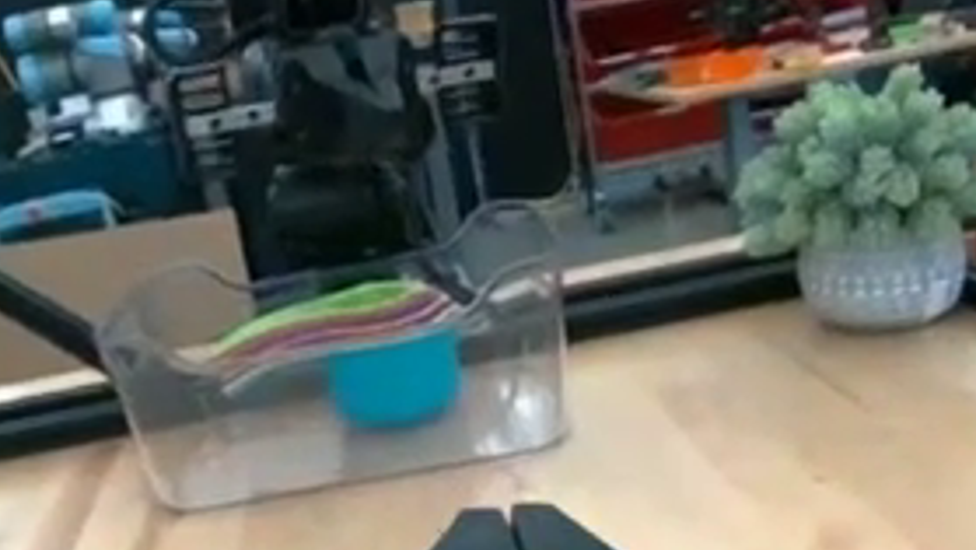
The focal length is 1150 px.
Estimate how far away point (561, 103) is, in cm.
385.9
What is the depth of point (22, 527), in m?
0.634
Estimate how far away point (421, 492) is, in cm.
57.7
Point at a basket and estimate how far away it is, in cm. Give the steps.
Position in the image: (295, 390)
Edge pixels: (125, 403), (561, 318)
Size in pixels = √((561 − 125)² + (403 − 318)²) = 444 px
Real size ≈ 22.3 cm
Depth = focal length × real size / size in pixels = 1150 × 22.3 / 444 = 57.8 cm
